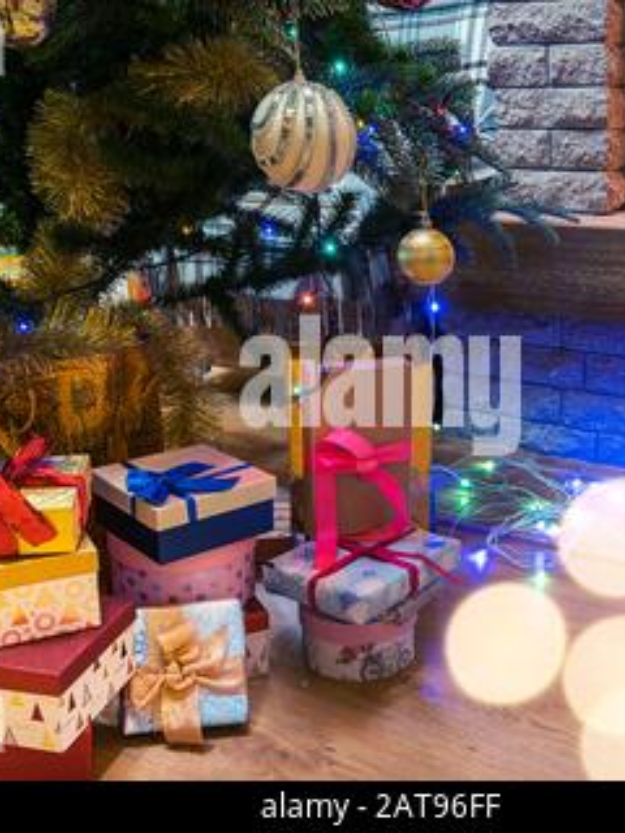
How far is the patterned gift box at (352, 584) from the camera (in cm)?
137.1
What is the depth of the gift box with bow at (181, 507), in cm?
136.8
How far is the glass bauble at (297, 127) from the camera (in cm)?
134.5
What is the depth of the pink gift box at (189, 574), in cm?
138.0
